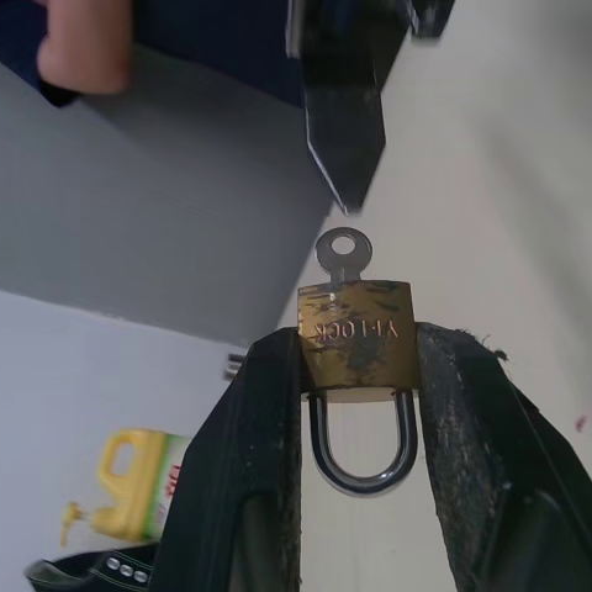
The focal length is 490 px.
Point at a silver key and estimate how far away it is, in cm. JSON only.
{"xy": [344, 254], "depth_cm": 10.9}
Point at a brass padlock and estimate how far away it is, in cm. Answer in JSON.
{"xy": [357, 339], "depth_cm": 9.2}
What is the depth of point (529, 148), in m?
0.26
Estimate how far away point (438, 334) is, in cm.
9.0
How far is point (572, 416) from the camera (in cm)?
18.8
